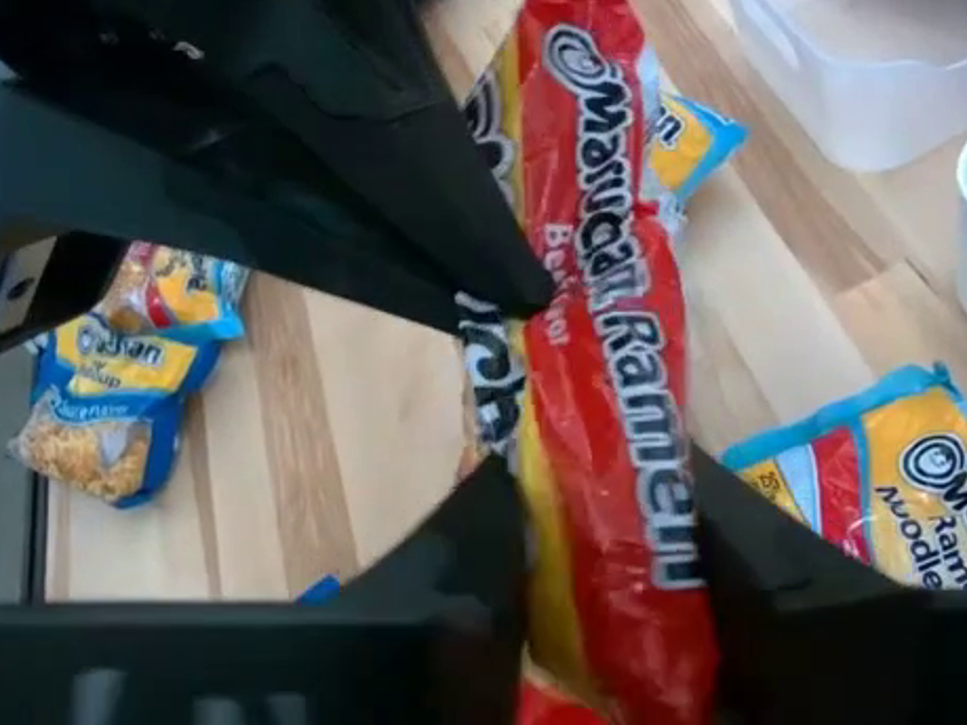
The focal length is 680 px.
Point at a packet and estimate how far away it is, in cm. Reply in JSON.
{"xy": [116, 380], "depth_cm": 41.7}
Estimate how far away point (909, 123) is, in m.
0.299
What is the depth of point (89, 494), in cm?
40.9
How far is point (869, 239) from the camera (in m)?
0.314
